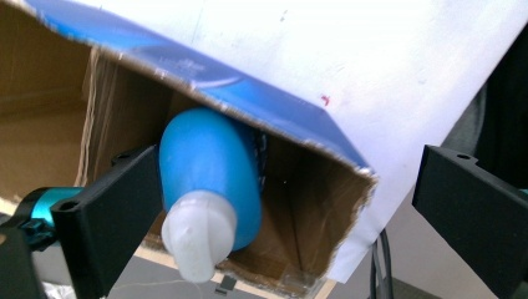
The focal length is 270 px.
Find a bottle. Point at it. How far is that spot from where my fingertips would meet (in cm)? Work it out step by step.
Where the fingertips would meet: pixel (287, 167), depth ≈ 11.4 cm
Bottle: pixel (207, 168), depth ≈ 13.1 cm
Ahead = object depth − fingertip depth = 13.1 − 11.4 = 1.7 cm
Right of the fingertips ≈ -3.7 cm
Down from the fingertips ≈ 0.2 cm
Distance = √(ahead² + right² + down²) = √(1.7² + (-3.7)² + 0.2²) = 4.1 cm
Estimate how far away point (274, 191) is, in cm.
29.2
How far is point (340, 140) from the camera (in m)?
0.182
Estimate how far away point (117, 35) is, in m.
0.160
